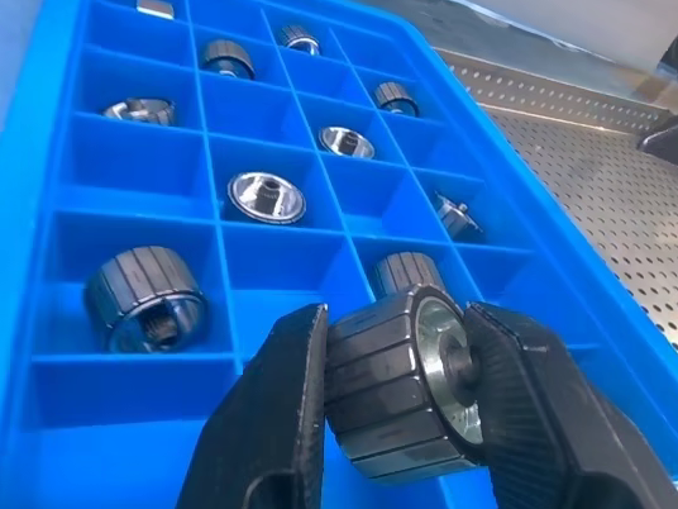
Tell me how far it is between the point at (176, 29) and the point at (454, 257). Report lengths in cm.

~19.3 centimeters

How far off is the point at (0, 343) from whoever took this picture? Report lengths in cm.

~9.8 centimeters

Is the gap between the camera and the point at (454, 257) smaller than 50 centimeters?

Yes

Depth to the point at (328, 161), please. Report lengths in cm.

~23.4 centimeters

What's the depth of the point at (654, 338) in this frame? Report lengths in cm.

~18.7 centimeters

